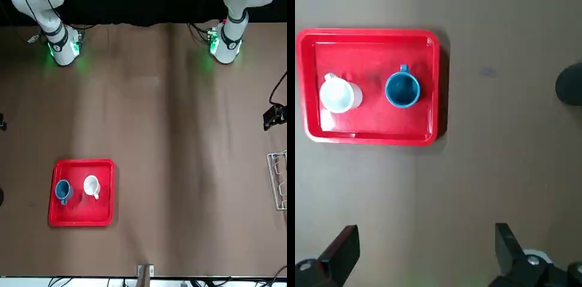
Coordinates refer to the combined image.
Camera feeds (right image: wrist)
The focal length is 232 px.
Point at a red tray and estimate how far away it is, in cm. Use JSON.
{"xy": [369, 128], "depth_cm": 59.1}
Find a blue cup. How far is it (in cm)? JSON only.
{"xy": [402, 90], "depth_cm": 56.0}
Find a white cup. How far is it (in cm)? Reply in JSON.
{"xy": [340, 95], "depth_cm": 54.5}
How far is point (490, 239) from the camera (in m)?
0.64
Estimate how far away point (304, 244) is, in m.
0.67
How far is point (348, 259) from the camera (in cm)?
12.3
